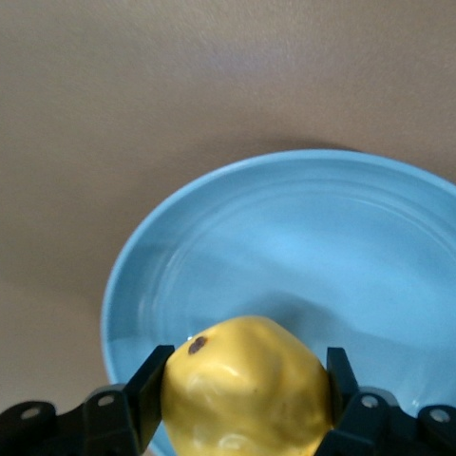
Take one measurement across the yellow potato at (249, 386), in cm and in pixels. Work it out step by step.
Real size ~ 6.2 cm
Opposite edges: (162, 386), (328, 386)
Size in pixels = 328 - 162 = 166 px
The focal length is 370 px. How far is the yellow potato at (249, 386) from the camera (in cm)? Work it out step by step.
Depth = focal length * real size / size in pixels = 370 * 6.2 / 166 = 13.8 cm
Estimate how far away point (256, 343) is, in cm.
13.8
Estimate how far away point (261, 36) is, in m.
0.147
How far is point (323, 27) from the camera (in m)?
0.142
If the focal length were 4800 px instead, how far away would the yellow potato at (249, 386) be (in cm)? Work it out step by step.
Depth = focal length * real size / size in pixels = 4800 * 6.2 / 166 = 179.3 cm
